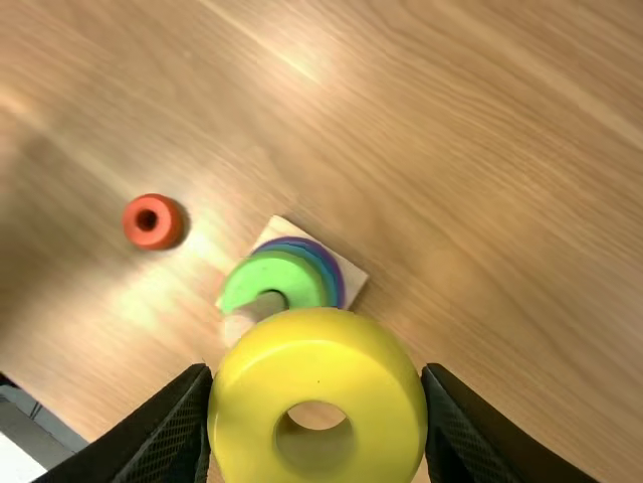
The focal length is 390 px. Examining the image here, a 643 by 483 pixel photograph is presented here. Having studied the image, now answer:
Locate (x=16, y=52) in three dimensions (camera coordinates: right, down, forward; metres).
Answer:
(-0.249, -0.159, 0.322)

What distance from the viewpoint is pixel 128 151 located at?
0.317m

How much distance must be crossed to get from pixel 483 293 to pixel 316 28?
0.251 metres

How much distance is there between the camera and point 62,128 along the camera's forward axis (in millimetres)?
320

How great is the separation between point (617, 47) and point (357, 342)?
37.0cm

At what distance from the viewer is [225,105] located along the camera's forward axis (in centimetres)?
31.6

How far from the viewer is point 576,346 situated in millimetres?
304

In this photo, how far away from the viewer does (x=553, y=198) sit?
0.307 metres

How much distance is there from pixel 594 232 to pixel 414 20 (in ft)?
0.729

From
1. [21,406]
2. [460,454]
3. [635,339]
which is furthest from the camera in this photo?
[21,406]

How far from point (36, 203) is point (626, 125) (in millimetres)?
481

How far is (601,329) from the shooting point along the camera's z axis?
0.304 m

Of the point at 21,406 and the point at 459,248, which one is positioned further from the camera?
the point at 21,406

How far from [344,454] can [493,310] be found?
0.856ft

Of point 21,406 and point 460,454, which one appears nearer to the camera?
point 460,454

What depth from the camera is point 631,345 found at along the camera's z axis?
30.3 cm

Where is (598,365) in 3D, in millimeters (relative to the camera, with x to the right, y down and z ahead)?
(223, 96, 303)

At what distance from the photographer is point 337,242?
31.1 cm

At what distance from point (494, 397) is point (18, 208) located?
41.6cm

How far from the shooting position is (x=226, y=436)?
3.16 inches

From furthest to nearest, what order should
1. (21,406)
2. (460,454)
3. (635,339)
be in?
1. (21,406)
2. (635,339)
3. (460,454)

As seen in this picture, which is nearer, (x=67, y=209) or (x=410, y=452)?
(x=410, y=452)

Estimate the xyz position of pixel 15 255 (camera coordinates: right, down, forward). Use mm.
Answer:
(-247, 10, 318)
